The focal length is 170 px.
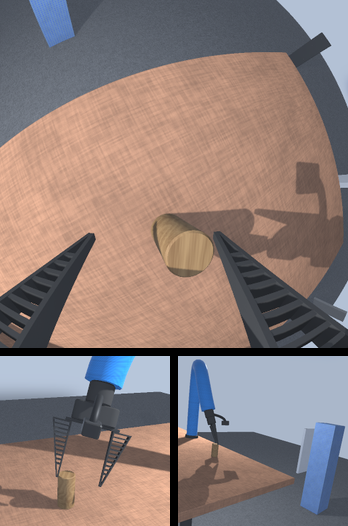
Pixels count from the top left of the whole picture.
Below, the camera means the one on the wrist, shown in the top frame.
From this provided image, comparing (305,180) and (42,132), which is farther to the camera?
(305,180)

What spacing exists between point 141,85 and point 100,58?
43.48 inches

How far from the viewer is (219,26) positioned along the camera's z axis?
1203mm

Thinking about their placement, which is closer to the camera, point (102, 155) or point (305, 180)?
point (102, 155)

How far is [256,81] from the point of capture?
0.713 feet

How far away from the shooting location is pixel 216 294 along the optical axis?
178mm

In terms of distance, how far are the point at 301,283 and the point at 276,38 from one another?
2688 mm

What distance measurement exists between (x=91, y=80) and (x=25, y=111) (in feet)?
1.632

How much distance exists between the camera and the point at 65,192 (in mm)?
142

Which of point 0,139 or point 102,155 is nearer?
point 102,155

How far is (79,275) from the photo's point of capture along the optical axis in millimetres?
138

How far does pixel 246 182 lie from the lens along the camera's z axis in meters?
0.196

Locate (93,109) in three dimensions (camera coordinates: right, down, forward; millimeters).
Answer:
(-84, -68, 154)

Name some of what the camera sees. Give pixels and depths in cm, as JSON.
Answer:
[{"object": "cylinder", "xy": [182, 246], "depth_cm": 9.9}]

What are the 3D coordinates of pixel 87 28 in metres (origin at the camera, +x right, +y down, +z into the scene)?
(-0.678, -1.172, 0.873)

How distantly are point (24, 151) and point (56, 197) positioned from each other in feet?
0.215

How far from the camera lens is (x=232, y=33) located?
1.237m

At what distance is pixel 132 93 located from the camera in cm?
16.6
